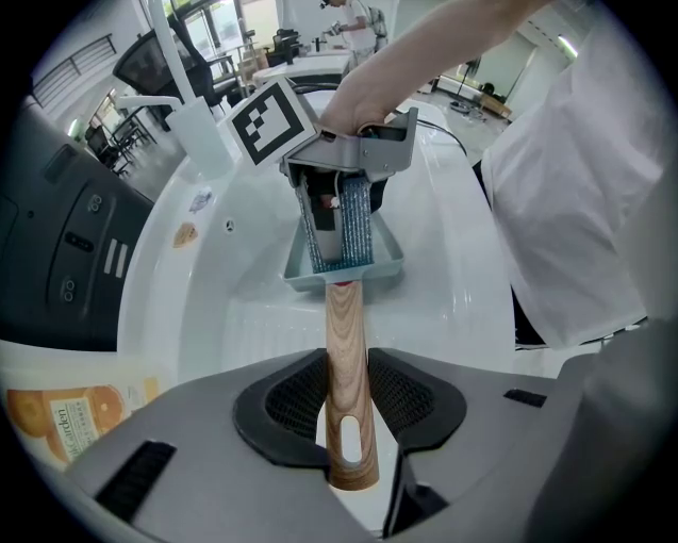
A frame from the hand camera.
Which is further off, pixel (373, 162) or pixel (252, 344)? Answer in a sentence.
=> The farther one is pixel (252, 344).
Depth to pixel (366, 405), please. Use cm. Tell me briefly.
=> Looks like 9.7 cm.
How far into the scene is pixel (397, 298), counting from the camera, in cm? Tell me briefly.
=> Depth: 16.3 cm.
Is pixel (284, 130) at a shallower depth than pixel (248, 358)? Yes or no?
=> yes
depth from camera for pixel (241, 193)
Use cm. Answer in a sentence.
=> Pixel (241, 193) sits about 21.3 cm away.
